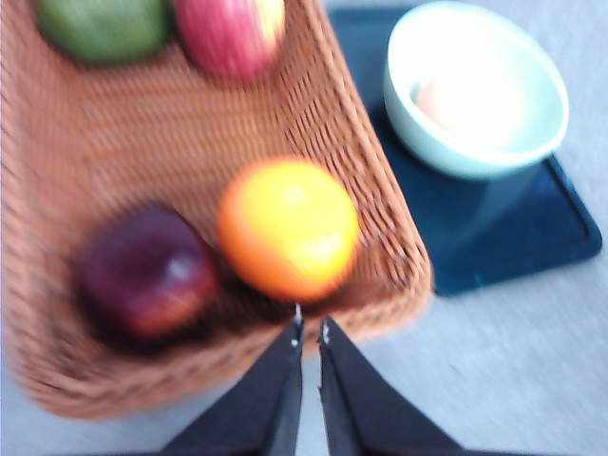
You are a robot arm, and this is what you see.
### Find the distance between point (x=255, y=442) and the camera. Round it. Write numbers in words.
Seven centimetres.

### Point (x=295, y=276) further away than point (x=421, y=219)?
Nope.

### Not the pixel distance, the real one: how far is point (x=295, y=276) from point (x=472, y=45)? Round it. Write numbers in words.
Twenty-six centimetres.

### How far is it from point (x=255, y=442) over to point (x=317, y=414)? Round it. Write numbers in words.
Nineteen centimetres.

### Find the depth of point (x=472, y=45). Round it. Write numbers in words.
Thirty-six centimetres.

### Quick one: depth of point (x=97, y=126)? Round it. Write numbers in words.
Twenty-eight centimetres.

